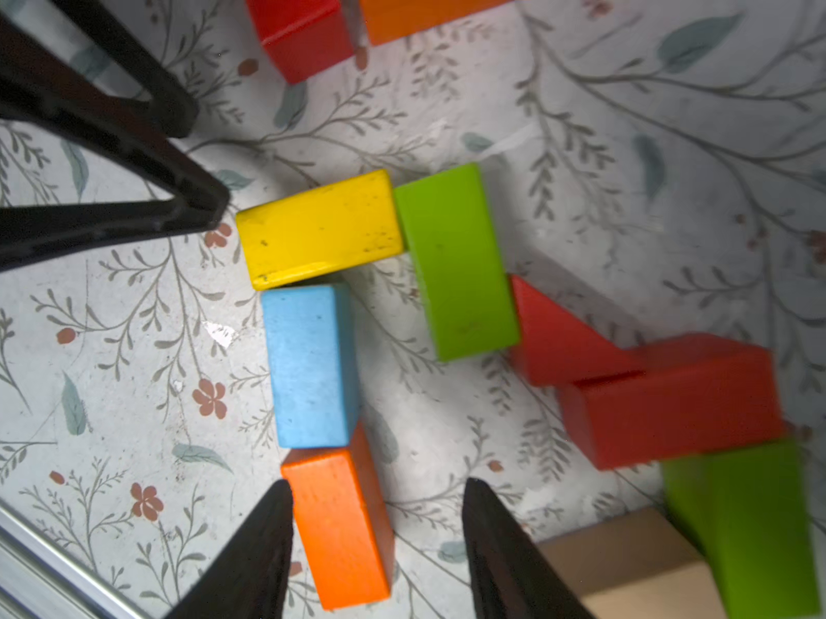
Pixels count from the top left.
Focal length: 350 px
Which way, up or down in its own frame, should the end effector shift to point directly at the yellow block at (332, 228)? The gripper should go up.
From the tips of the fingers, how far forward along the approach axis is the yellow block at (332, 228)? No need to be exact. Close to 2 in.
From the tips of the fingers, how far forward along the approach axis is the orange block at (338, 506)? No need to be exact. Close to 1 in.
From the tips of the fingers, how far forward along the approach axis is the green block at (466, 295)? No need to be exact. Close to 2 in.
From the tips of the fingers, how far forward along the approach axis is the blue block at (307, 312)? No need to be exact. Close to 2 in.
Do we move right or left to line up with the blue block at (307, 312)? The answer is left.
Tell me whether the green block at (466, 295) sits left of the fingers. no
